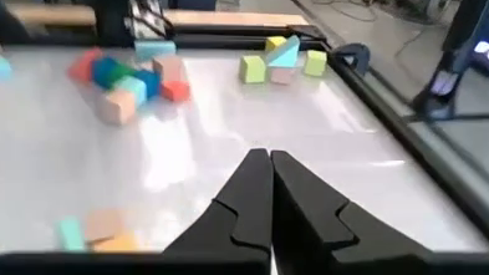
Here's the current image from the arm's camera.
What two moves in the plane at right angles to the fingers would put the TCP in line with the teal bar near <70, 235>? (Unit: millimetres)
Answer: left by 137 mm and down by 162 mm
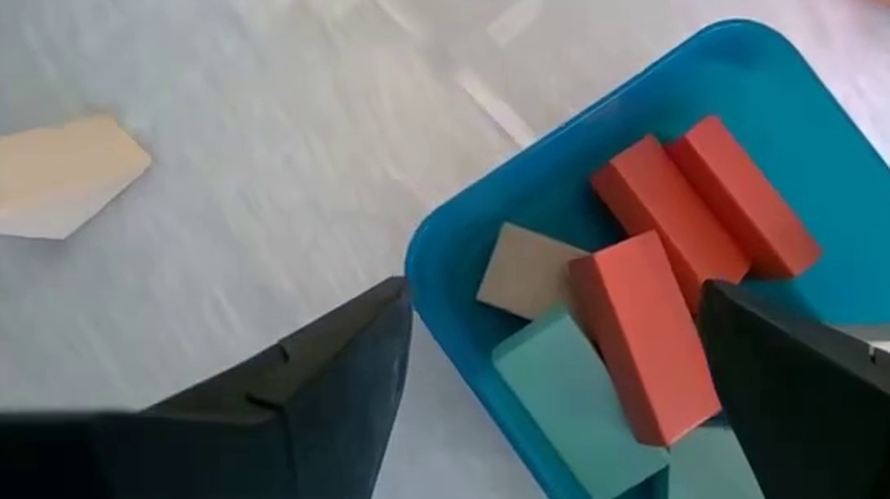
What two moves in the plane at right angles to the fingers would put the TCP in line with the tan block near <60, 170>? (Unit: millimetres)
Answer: left by 166 mm and up by 5 mm
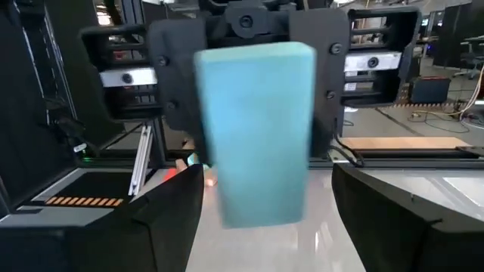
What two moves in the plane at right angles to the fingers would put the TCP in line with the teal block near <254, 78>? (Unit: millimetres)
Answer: left by 7 mm and up by 47 mm
